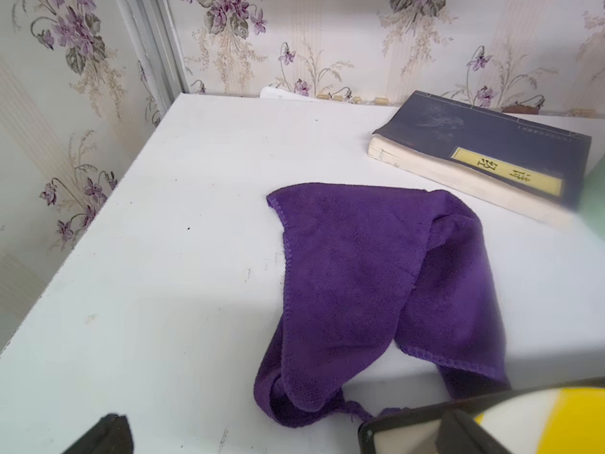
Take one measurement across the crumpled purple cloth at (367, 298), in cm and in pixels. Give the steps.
Real span ≈ 15.6 cm
Edge pixels: (283, 306), (495, 288)
Span in the image = √((495 - 283)² + (306 - 288)²) = 213 px
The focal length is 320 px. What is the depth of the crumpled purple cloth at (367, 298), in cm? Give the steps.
Distance = focal length · real span / span in the image = 320 · 15.6 / 213 = 23.4 cm
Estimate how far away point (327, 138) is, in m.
0.37
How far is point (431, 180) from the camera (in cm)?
32.2
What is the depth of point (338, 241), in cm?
26.7
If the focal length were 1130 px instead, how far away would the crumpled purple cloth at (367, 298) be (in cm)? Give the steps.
Distance = focal length · real span / span in the image = 1130 · 15.6 / 213 = 82.8 cm
